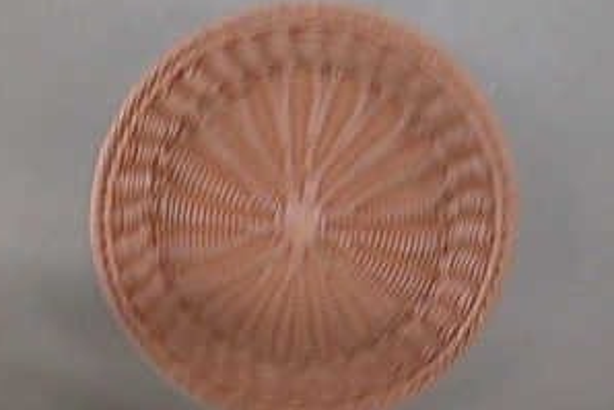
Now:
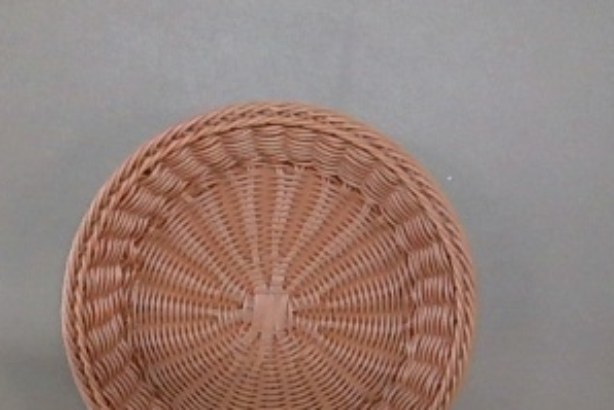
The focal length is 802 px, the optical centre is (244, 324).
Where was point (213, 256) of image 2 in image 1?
[245, 165]
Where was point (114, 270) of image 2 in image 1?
[144, 177]
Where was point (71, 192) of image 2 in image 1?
[100, 96]
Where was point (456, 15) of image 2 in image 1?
out of view
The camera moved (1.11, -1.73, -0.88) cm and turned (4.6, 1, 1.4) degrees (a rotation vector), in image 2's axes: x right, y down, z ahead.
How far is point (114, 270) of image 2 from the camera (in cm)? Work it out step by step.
Match in image 1: (144, 177)
Lens distortion: small
Corrected for the turn = (144, 177) rotated by (-4.6, -1, -1.4) degrees = (128, 245)
Disparity in y = 245 − 270 = -25 px
Pixels from centre = 245 − 324 = -79 px
Depth = (focal length × move down − pixels from centre × move ahead) ÷ disparity = (802 × (-1.73) − (-79) × (-0.88)) ÷ (-25) = (-1387.46 − 69.52) ÷ (-25) = -1456.98 ÷ (-25) = 58.3 cm
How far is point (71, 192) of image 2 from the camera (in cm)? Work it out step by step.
Match in image 1: (100, 96)
Lens distortion: small
Corrected for the turn = (100, 96) rotated by (-4.6, -1, -1.4) degrees = (84, 167)
Disparity in y = 167 − 192 = -25 px
Pixels from centre = 167 − 324 = -157 px
Depth = (focal length × move down − pixels from centre × move ahead) ÷ disparity = (802 × (-1.73) − (-157) × (-0.88)) ÷ (-25) = (-1387.46 − 138.16) ÷ (-25) = -1525.62 ÷ (-25) = 61.0 cm
